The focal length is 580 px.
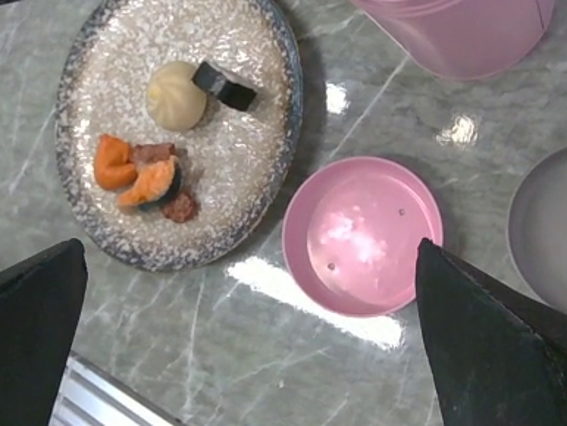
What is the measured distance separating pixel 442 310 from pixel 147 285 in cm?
43.2

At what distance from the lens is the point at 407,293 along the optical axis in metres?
0.40

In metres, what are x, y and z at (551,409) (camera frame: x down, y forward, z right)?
(0.026, 0.079, 0.036)

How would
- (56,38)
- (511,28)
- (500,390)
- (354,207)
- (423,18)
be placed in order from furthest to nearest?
(56,38) > (354,207) > (511,28) > (423,18) > (500,390)

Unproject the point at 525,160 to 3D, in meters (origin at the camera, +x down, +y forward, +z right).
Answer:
(-0.034, 0.381, 0.158)

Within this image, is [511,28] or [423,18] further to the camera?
[511,28]

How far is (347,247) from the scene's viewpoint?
1.394 feet

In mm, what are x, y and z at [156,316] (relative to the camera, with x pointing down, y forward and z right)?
(93, 521, -114)

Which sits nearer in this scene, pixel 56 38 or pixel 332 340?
pixel 332 340

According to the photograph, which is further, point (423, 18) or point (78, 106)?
point (78, 106)

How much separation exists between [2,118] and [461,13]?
53.9 cm

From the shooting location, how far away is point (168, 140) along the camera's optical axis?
0.51m

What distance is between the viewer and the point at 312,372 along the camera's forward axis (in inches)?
17.66

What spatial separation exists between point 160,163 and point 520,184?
0.28 meters

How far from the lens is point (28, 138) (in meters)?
0.61

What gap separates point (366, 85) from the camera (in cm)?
43.3

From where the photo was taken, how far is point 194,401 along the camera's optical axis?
50.0cm

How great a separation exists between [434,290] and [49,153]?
0.55 meters

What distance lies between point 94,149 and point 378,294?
31.0 centimetres

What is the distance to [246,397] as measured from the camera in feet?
1.56

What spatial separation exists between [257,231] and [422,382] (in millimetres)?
169

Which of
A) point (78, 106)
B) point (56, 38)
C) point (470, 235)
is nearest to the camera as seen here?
point (470, 235)

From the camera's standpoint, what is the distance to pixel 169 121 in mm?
472
